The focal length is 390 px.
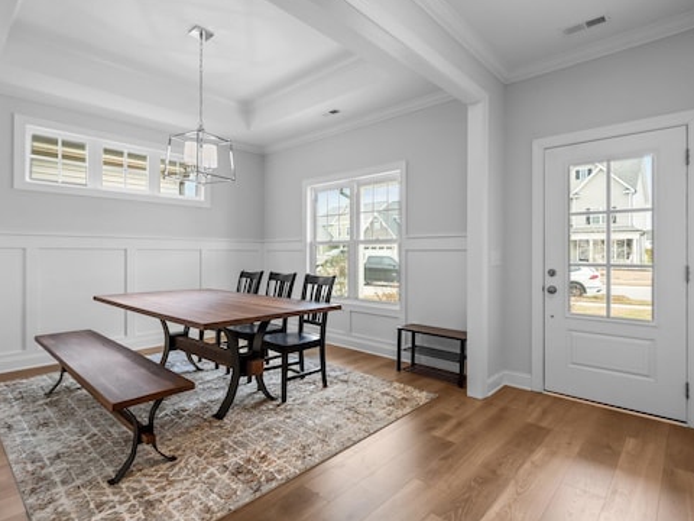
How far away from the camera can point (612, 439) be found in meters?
2.34

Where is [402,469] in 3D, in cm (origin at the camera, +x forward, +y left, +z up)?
(208, -31, -112)

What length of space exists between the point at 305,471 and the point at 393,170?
3.07m

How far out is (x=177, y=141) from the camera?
16.1ft

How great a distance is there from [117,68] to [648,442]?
5343 mm

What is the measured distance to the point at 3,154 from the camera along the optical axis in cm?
388

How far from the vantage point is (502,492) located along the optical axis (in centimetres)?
186

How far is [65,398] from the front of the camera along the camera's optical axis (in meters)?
3.09

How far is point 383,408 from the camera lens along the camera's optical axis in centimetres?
285

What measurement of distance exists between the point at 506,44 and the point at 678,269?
6.65 feet

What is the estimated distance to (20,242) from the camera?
398 cm

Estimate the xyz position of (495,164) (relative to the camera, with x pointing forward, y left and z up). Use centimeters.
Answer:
(318, -126, 81)

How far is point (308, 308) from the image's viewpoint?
2.87 metres

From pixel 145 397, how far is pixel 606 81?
3.66 metres

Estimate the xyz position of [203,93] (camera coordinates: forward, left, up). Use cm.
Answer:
(454, 164, 193)

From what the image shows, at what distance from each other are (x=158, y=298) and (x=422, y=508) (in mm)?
2812

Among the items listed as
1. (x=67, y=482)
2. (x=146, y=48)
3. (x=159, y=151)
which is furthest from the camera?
(x=159, y=151)

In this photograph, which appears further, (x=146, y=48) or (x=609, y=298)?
(x=146, y=48)

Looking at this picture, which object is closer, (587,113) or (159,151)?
(587,113)

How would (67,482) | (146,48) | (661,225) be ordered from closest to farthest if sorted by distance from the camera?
1. (67,482)
2. (661,225)
3. (146,48)

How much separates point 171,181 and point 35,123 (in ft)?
4.51

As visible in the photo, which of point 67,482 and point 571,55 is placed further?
point 571,55

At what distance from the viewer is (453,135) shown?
12.2 feet
